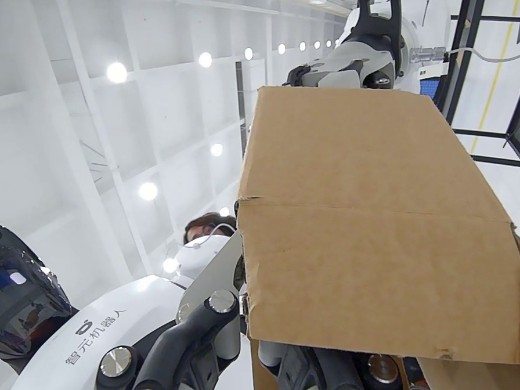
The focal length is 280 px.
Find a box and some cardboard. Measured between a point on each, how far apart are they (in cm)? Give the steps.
Box: pixel (349, 180), depth ≈ 7.9 cm
Cardboard: pixel (378, 240), depth ≈ 6.9 cm
Offset in the image plane ≈ 1.7 cm
Depth offset = 7.9 - 6.9 = 1.0 cm
Distance = √(offset in the image plane² + depth offset²) = √(1.7² + 1.0²) = 2.0 cm
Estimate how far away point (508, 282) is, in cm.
6.4
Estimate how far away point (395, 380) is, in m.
0.071
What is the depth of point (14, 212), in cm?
294.7
